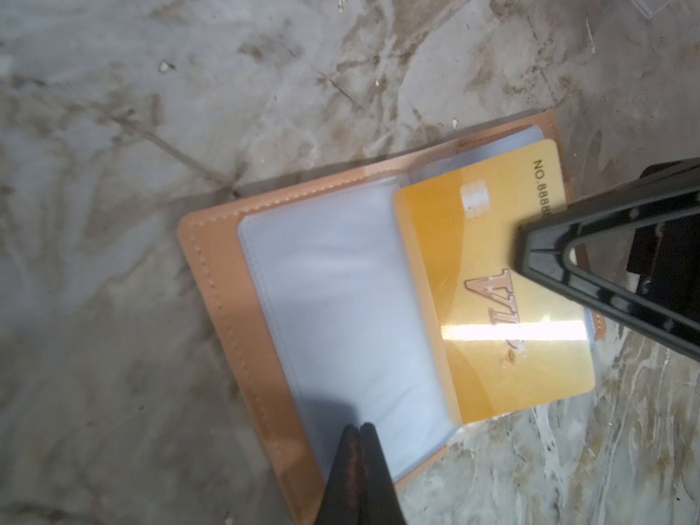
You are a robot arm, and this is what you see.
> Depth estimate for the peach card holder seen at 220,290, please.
Its depth is about 8.6 cm.
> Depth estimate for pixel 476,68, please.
Its depth is about 12.8 cm.
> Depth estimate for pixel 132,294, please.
Its depth is about 8.1 cm.
